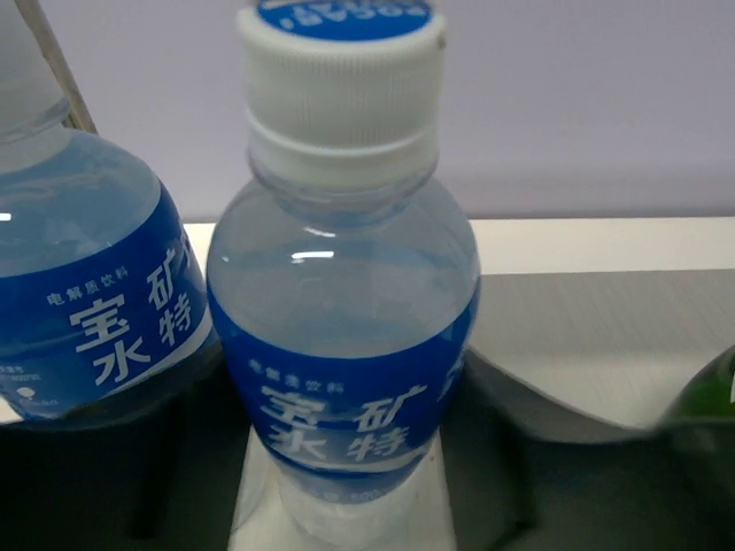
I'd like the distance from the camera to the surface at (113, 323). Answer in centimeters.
10.8
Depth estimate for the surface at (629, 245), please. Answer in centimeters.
44.7
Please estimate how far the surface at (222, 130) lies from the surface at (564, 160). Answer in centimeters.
33.9
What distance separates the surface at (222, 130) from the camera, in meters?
0.429
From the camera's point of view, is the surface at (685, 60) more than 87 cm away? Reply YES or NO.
NO
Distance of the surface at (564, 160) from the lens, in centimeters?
44.9
